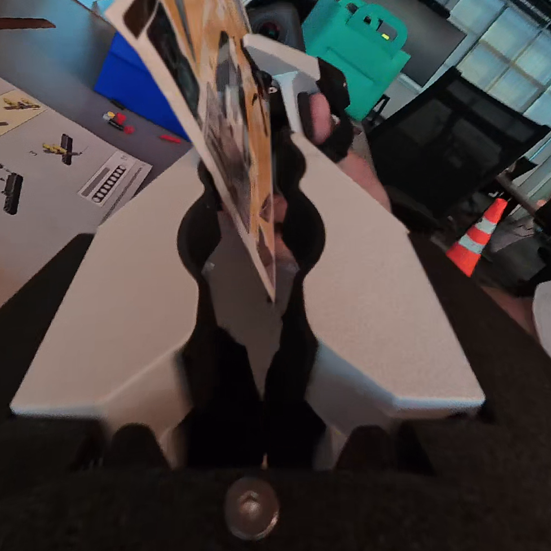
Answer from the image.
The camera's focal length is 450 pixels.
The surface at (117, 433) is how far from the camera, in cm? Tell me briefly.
The depth of the surface at (117, 433) is 6.5 centimeters.
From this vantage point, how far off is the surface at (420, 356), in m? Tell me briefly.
The surface at (420, 356) sits 0.075 meters from the camera.
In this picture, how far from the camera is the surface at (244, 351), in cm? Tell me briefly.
From the lens, the surface at (244, 351) is about 32.9 centimeters away.
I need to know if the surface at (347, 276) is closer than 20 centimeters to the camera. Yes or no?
yes
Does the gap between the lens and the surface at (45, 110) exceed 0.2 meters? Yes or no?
yes
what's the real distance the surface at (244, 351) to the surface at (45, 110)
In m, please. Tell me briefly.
distance from the surface at (244, 351) to the surface at (45, 110) is roughly 0.277 meters
